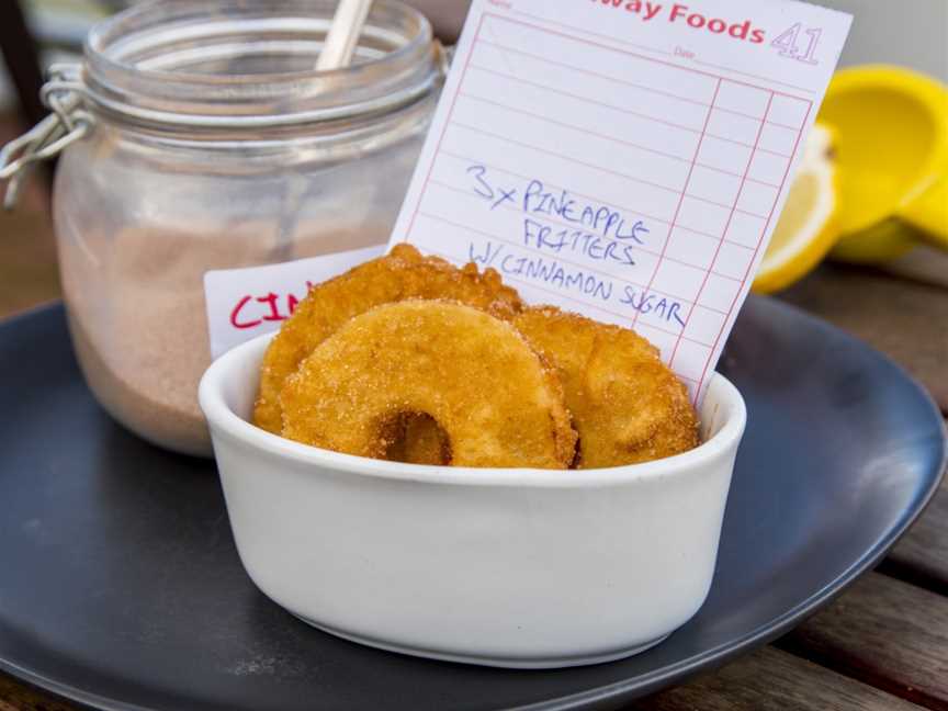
nearer to lens (the lemon wedge at (x=803, y=218) / the white card at (x=266, y=293)): white card
the golden fried fritter at (x=431, y=384) measured length (inches): 2.6
